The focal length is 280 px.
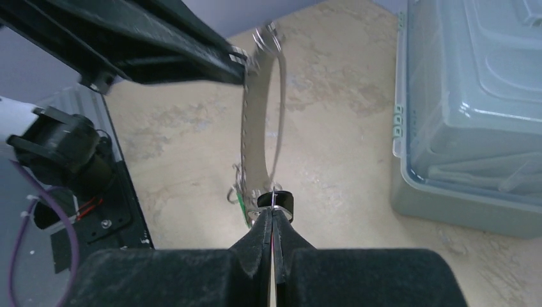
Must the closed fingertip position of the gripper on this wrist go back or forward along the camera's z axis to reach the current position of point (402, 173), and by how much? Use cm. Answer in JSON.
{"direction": "forward", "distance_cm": 16.9}

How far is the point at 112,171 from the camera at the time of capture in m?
0.459

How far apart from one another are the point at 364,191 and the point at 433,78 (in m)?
0.189

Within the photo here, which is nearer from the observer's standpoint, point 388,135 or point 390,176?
point 390,176

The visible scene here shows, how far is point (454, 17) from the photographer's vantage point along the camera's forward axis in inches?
12.32

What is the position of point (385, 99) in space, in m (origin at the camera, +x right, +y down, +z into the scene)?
(0.211, -0.112, 0.536)

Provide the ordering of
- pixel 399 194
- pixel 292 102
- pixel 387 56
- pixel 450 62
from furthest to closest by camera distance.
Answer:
pixel 387 56
pixel 292 102
pixel 399 194
pixel 450 62

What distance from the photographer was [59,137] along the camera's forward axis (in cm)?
34.6

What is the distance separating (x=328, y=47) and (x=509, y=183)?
47.2 cm

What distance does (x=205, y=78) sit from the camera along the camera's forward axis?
17.2 cm

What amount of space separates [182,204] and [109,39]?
0.323 metres

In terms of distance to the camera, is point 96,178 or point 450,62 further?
point 96,178

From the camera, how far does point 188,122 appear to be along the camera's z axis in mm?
535

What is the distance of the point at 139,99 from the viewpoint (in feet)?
1.910

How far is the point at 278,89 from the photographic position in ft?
1.870

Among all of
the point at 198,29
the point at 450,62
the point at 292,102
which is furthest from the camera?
the point at 292,102

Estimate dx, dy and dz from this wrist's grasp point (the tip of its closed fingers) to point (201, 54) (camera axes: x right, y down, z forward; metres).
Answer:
(-0.039, -0.083, 0.004)

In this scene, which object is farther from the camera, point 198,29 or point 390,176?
point 390,176

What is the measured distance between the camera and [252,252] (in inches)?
3.20

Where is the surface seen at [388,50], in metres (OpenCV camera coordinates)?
(0.251, -0.238, 0.618)

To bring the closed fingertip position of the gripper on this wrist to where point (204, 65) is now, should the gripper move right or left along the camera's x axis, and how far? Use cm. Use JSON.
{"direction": "left", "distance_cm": 3.8}

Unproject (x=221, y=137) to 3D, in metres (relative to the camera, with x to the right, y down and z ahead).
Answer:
(-0.100, -0.036, 0.509)

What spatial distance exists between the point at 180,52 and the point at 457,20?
1.036 ft

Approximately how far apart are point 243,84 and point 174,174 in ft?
1.138

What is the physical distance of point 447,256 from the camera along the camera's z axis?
0.367 metres

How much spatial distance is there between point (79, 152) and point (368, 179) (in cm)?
41.6

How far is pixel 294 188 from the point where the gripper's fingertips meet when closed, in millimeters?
295
